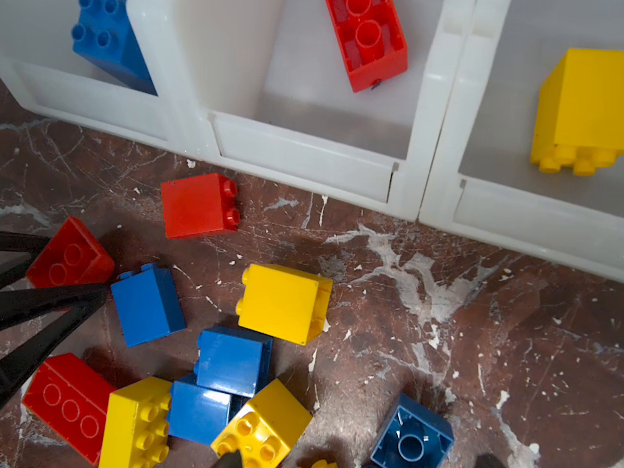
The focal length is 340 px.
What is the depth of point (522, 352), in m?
0.186
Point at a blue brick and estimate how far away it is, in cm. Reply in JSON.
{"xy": [145, 293], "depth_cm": 20.9}
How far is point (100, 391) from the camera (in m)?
0.217
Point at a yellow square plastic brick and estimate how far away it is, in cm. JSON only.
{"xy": [585, 127], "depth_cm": 14.7}
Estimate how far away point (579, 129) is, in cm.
14.7
